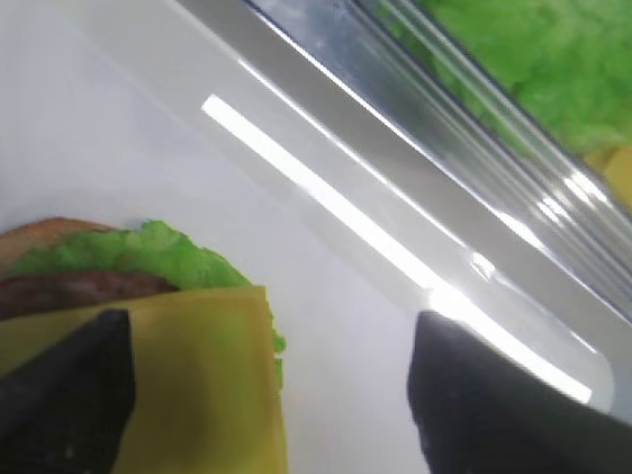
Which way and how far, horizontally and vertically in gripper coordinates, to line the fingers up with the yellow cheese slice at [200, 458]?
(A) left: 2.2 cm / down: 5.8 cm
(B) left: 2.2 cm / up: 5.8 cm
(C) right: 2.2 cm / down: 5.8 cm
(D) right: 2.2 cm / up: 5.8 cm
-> A
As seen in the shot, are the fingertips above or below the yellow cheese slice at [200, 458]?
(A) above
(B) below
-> A
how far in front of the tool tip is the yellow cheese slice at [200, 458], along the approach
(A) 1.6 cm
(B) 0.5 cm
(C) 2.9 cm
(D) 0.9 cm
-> C
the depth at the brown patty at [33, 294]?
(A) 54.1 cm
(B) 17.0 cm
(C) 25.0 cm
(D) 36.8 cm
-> B
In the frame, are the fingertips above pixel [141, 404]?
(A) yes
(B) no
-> A
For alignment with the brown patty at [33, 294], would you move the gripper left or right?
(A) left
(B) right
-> A
